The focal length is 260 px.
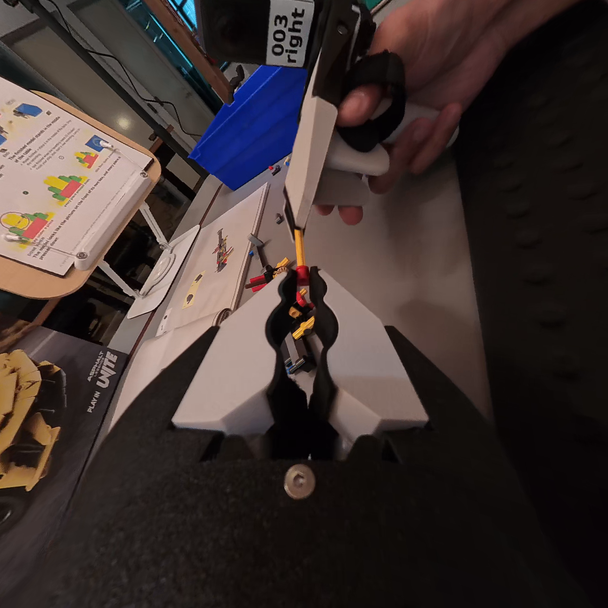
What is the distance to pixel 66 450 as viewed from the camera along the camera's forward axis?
0.33 metres

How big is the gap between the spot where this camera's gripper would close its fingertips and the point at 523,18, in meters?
0.22

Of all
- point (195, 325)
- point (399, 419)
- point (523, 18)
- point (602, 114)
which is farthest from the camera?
point (195, 325)

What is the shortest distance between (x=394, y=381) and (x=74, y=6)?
621.5cm

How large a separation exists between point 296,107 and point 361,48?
0.26m

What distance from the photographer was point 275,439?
0.17m

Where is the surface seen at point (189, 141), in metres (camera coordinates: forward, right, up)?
(4.530, -2.033, 2.882)

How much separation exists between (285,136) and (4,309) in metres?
1.70

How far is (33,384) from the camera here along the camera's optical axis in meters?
0.33

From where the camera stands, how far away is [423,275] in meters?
0.17

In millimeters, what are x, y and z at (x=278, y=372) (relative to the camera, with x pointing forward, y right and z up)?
(77, -8, -21)

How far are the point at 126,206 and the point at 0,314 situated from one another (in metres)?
0.23

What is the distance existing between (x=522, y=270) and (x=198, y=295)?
14.47 inches

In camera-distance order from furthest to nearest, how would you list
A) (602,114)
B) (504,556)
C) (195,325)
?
(195,325) → (602,114) → (504,556)

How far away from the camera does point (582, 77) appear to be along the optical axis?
0.15 m

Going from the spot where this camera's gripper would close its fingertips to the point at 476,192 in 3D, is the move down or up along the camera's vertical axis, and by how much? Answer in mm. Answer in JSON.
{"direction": "up", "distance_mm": 57}

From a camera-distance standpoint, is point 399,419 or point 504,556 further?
point 399,419

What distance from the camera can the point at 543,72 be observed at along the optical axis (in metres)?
0.17

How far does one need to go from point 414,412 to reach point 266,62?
0.26m

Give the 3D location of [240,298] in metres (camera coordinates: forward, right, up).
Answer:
(0.314, -0.078, 0.007)

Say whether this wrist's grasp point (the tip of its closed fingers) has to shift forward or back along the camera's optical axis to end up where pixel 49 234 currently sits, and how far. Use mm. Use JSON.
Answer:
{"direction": "forward", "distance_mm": 230}

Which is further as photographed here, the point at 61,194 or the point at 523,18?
the point at 61,194

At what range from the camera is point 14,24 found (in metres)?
2.96

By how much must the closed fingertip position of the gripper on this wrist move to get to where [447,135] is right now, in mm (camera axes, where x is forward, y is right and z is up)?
(27, 101, 104)

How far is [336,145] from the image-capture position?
144 mm

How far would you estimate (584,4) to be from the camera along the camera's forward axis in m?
0.18
